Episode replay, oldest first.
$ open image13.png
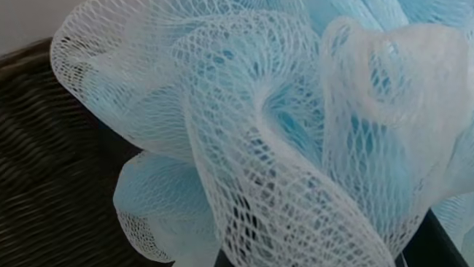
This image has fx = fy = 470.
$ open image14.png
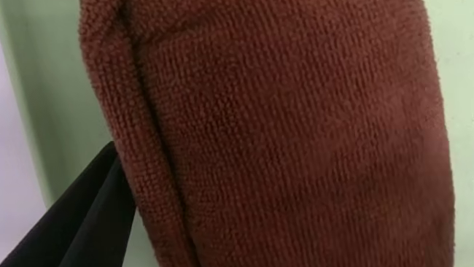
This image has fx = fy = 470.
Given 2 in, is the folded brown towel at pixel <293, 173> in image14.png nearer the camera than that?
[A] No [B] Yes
[A] No
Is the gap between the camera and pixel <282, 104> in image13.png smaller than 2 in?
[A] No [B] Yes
[A] No
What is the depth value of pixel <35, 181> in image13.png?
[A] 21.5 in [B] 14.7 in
[B] 14.7 in
